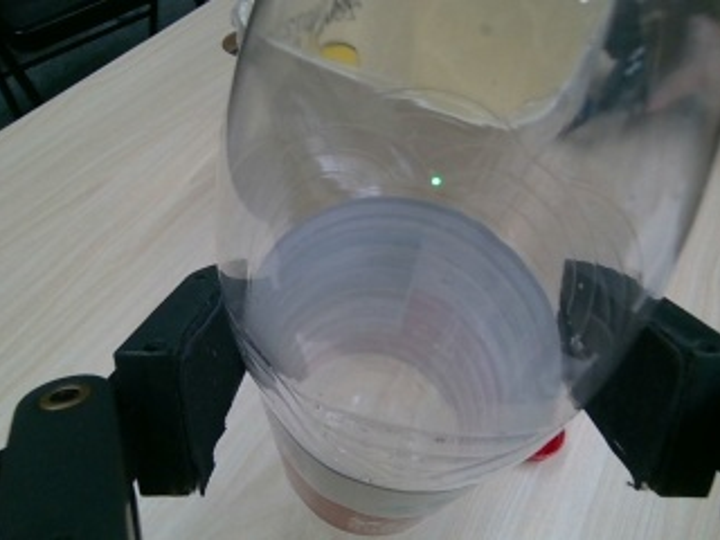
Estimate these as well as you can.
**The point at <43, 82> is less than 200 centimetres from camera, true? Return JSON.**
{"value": true}

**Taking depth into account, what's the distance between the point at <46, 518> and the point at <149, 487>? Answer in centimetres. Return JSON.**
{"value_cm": 3}

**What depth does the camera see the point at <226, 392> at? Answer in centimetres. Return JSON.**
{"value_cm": 8}

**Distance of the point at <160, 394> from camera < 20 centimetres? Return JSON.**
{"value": true}

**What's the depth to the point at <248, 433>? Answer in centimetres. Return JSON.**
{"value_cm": 26}

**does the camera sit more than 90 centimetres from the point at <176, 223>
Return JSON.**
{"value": false}

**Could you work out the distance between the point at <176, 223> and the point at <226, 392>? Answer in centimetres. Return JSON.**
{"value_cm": 29}

